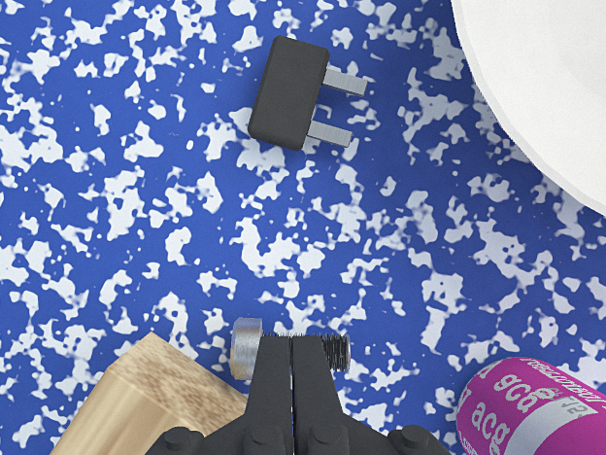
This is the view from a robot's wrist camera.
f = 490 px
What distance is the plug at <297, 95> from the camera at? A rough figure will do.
Approx. 198 millimeters

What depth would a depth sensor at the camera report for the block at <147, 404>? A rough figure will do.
Approx. 160 millimeters

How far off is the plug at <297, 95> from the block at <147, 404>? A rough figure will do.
Approx. 128 millimeters

